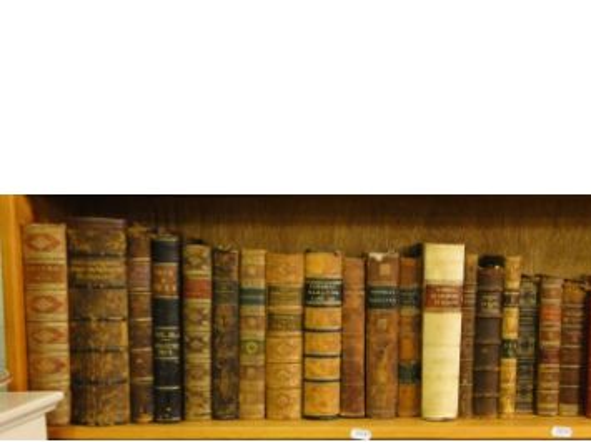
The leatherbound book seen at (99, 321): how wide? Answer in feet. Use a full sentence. The leatherbound book seen at (99, 321) is roughly 0.2 ft across.
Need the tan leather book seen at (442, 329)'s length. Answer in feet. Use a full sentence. Lengthwise, the tan leather book seen at (442, 329) comes in at around 0.7 ft.
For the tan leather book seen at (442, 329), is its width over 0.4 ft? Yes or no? no
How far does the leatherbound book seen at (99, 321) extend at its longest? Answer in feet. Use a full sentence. The longest measurement of the leatherbound book seen at (99, 321) is around 0.8 ft.
